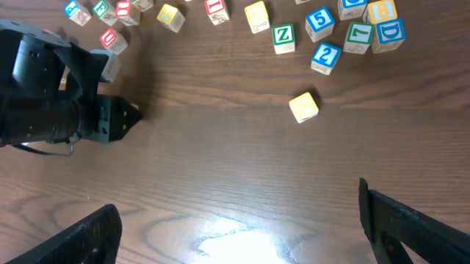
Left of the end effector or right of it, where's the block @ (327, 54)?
right

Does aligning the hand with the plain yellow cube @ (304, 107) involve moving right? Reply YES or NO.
YES

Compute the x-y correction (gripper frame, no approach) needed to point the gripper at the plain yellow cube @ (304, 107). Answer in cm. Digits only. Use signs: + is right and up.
9.6, -3.5

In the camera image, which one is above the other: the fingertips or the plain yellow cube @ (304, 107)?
the plain yellow cube @ (304, 107)

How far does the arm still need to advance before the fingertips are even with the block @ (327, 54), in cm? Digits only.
26.8

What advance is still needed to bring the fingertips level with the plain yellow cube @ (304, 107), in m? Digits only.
0.238

